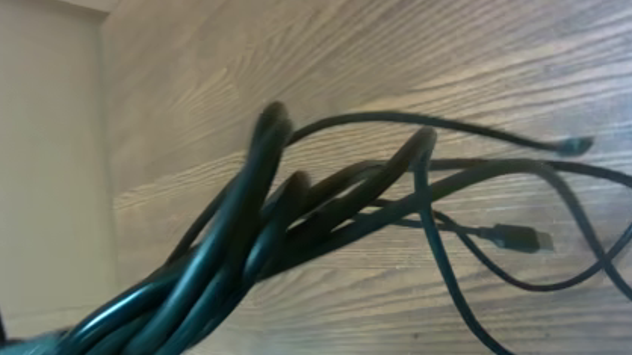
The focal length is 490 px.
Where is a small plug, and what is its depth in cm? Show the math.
Pixel: (513, 237)
Endpoints: (478, 231), (552, 244)
Apparent span = √((552 − 478)² + (244 − 231)²) = 75 px
Physical span ≈ 5.5 cm
Distance = focal length × physical span ÷ apparent span = 490 × 5.5 ÷ 75 = 35.9 cm
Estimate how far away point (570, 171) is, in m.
0.34
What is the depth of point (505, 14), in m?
0.37
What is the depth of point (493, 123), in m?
0.38
